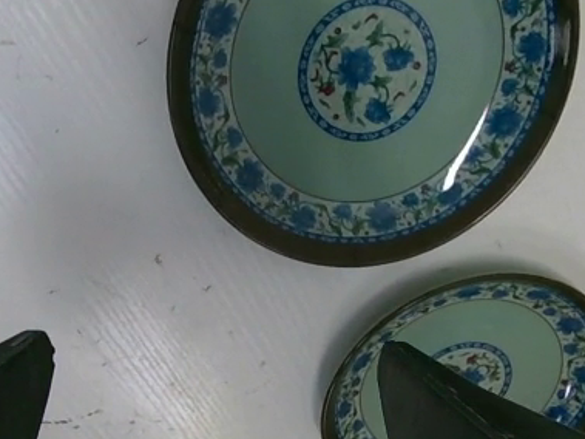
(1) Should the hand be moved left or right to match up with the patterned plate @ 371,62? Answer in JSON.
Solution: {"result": "right"}
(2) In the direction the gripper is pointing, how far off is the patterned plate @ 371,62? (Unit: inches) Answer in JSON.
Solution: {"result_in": 5.0}
